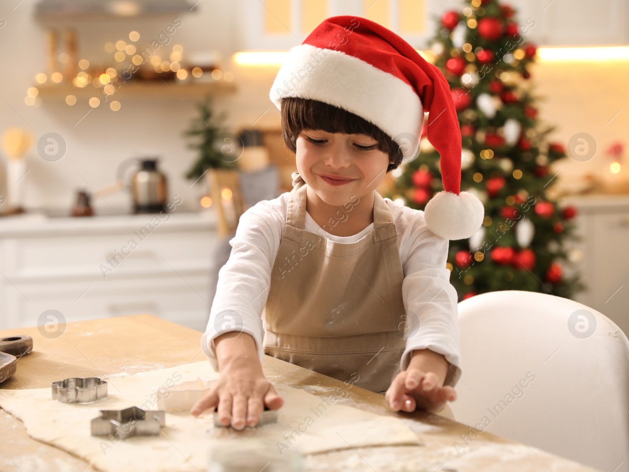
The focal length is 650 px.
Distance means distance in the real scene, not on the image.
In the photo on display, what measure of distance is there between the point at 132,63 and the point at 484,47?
169 cm

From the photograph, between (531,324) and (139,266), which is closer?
(531,324)

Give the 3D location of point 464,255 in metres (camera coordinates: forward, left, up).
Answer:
(2.38, -0.55, -0.07)

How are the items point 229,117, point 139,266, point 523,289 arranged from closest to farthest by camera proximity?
point 523,289, point 139,266, point 229,117

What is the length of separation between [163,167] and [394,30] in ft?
4.38

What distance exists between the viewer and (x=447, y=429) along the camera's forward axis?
0.67 metres

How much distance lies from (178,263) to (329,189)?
78.7 inches

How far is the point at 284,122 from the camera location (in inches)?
40.5

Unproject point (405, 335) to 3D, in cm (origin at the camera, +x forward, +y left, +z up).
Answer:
(102, -14, -16)

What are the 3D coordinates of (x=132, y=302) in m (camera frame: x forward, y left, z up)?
(2.85, 0.80, -0.29)

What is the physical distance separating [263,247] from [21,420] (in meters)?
0.41

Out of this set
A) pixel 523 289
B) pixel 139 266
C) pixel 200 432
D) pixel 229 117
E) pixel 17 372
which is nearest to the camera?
pixel 200 432

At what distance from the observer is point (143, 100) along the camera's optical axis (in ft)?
10.7

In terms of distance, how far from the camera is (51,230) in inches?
107

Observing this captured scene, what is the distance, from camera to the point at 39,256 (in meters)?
2.73

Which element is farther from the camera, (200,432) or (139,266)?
(139,266)

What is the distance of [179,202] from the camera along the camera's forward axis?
327 centimetres

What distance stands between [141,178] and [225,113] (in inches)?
24.8

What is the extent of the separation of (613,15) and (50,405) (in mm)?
3211

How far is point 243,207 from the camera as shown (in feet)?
9.33

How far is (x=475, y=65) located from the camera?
8.14 feet

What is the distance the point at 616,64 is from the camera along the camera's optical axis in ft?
11.3

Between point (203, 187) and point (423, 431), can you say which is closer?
point (423, 431)
